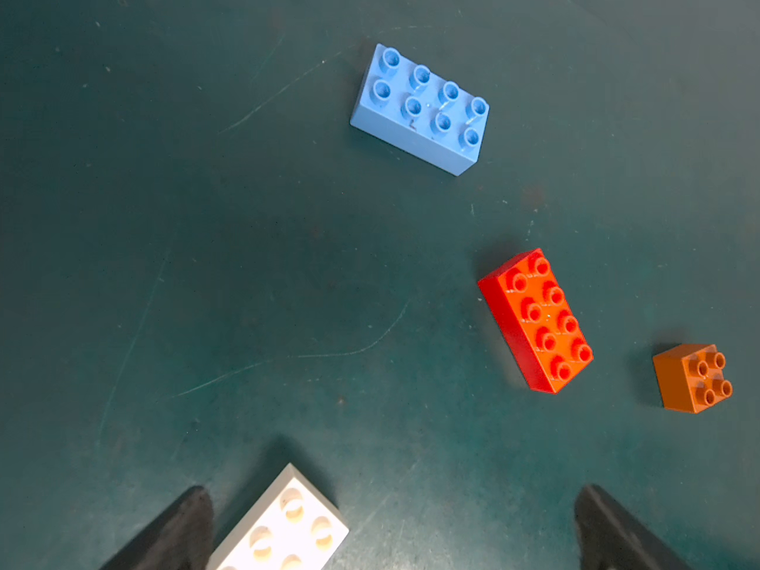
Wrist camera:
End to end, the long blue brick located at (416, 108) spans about 6.2 cm.
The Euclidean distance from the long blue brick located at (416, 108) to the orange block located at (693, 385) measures 21.3 cm.
